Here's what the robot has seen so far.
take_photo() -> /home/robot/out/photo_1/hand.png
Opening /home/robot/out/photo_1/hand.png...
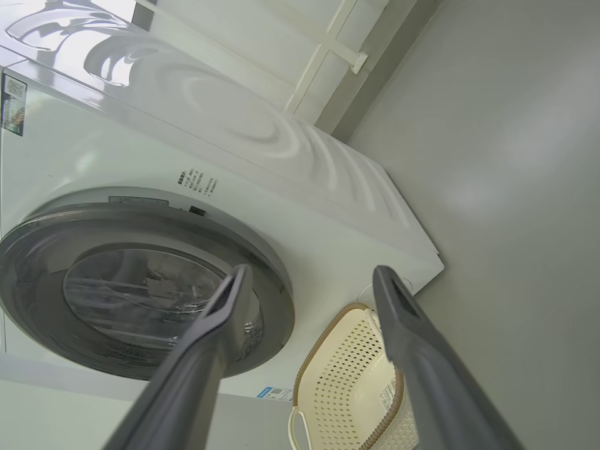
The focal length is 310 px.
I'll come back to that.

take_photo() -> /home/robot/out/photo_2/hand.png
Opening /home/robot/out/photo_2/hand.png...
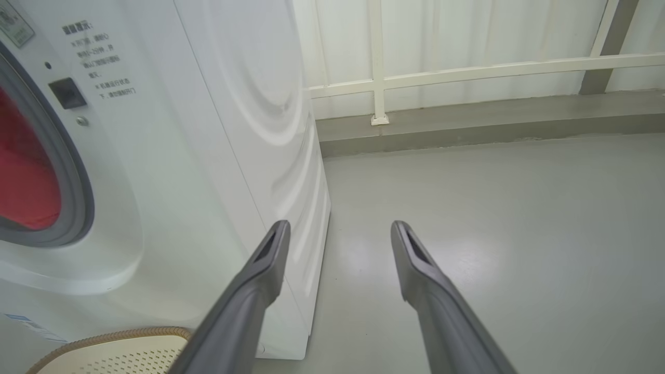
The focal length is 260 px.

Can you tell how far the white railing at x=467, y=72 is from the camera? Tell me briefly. Estimated at 97.9 centimetres.
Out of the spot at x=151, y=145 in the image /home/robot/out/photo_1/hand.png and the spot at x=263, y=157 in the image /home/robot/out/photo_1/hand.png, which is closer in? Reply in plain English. The spot at x=151, y=145 in the image /home/robot/out/photo_1/hand.png, by the look of it.
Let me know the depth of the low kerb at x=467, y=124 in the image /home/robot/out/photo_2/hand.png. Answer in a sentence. That's 98.3 centimetres.
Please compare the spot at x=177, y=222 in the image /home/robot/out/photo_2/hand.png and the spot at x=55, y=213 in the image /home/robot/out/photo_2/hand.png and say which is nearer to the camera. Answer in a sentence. The closer one is the spot at x=177, y=222 in the image /home/robot/out/photo_2/hand.png.
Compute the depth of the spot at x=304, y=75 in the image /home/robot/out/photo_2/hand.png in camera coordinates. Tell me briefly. Depth: 56.3 centimetres.
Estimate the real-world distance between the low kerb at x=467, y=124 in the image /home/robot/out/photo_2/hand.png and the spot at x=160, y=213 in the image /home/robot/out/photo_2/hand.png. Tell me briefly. Just about 106.7 centimetres.
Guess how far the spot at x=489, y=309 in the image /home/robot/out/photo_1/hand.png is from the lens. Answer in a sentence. The depth is 50.4 centimetres.
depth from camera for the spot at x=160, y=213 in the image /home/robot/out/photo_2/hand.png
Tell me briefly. Close to 23.9 centimetres.
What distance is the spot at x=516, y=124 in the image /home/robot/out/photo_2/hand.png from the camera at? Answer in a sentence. The spot at x=516, y=124 in the image /home/robot/out/photo_2/hand.png sits about 93.0 centimetres away.
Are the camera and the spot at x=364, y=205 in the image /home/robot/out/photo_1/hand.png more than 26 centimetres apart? yes
